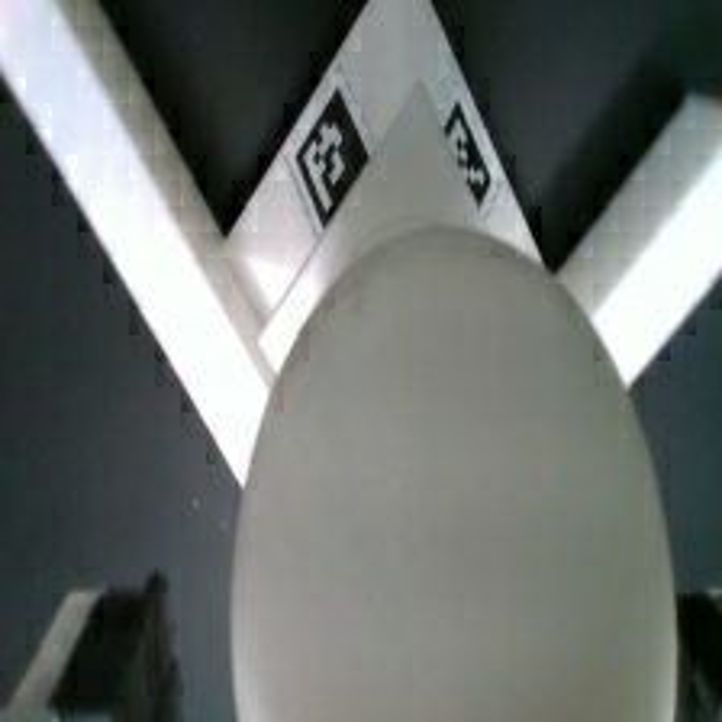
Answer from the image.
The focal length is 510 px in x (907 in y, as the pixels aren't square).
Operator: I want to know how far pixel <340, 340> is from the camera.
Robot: roughly 7.9 centimeters
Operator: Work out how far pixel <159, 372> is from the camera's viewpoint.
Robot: roughly 21.0 centimeters
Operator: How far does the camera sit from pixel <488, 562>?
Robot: roughly 7.7 centimeters
